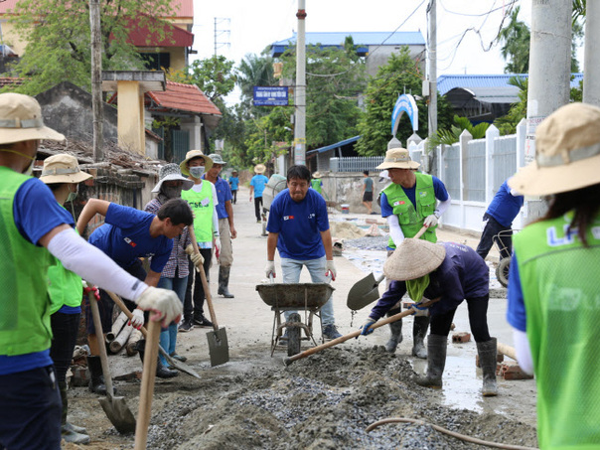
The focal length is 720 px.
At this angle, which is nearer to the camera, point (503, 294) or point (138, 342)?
point (138, 342)

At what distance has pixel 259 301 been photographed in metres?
10.2

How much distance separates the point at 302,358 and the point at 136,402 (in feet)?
5.16

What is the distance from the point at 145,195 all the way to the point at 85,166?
4.72m

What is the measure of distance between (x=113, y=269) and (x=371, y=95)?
3193cm

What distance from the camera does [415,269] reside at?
492 centimetres

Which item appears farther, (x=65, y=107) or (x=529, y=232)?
(x=65, y=107)

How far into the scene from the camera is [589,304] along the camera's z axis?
205cm

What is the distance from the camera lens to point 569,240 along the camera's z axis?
209 centimetres

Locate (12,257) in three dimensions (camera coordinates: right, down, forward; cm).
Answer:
(-107, 12, 267)

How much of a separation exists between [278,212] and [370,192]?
71.5 ft

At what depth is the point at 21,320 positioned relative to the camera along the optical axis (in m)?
2.70

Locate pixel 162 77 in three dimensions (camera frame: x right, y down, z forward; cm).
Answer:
(-336, -359, 1752)

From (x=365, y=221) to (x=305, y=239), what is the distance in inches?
711

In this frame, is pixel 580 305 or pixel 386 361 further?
pixel 386 361

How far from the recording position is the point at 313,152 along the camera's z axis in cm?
4066

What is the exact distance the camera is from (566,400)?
2085 mm

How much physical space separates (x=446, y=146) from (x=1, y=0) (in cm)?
1381

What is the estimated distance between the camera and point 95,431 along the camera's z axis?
16.2 ft

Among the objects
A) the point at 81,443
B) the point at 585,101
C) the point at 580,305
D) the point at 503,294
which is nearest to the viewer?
the point at 580,305

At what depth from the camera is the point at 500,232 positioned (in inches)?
377

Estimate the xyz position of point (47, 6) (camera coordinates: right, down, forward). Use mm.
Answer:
(-7698, -6655, 21833)

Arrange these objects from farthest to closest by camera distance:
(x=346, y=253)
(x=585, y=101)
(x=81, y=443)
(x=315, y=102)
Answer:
(x=315, y=102) > (x=346, y=253) > (x=585, y=101) > (x=81, y=443)
